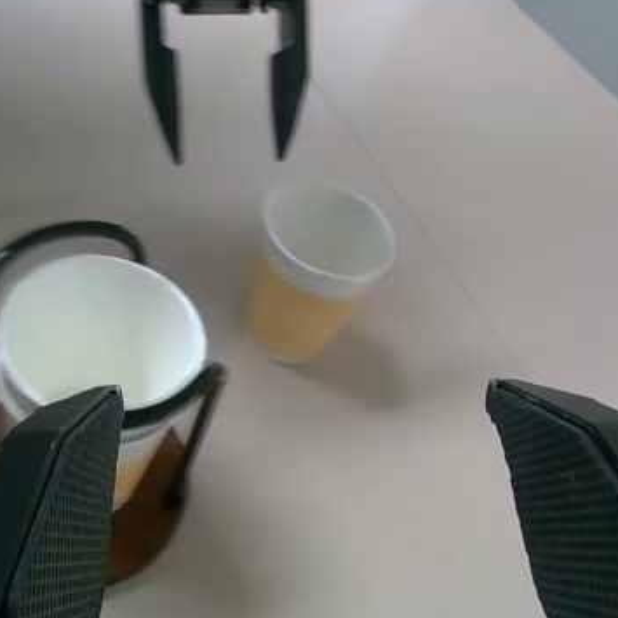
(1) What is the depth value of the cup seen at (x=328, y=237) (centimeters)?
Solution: Roughly 38.3 cm.
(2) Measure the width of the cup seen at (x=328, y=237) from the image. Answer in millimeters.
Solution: Roughly 60 mm.
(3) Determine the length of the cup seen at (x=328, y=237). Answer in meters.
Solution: Roughly 0.098 m.
